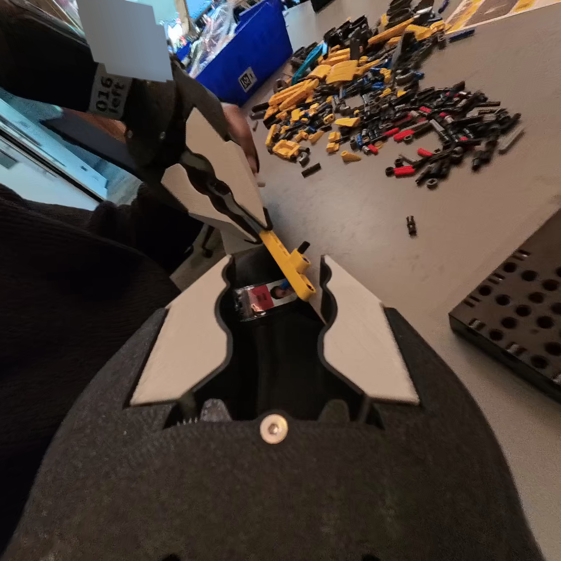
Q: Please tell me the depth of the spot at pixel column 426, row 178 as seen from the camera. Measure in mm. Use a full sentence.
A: The z-distance from the camera to the spot at pixel column 426, row 178 is 200mm.
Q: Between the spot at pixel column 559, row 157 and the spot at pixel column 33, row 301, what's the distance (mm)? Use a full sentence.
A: In the real scene, the spot at pixel column 559, row 157 and the spot at pixel column 33, row 301 are separated by 408mm, point to point.
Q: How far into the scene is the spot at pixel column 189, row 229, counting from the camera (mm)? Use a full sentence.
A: The spot at pixel column 189, row 229 appears at a camera distance of 358mm.
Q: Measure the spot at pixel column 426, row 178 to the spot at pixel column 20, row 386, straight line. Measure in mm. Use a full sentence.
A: The 3D distance between the spot at pixel column 426, row 178 and the spot at pixel column 20, row 386 comes to 352mm.
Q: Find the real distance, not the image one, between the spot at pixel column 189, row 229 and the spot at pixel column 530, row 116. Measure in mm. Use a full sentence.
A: The distance of the spot at pixel column 189, row 229 from the spot at pixel column 530, row 116 is about 377mm.
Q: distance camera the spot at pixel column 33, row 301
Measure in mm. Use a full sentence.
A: The z-distance from the camera to the spot at pixel column 33, row 301 is 200mm.
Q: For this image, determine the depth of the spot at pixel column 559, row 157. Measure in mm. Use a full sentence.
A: The camera sees the spot at pixel column 559, row 157 at a depth of 155mm.
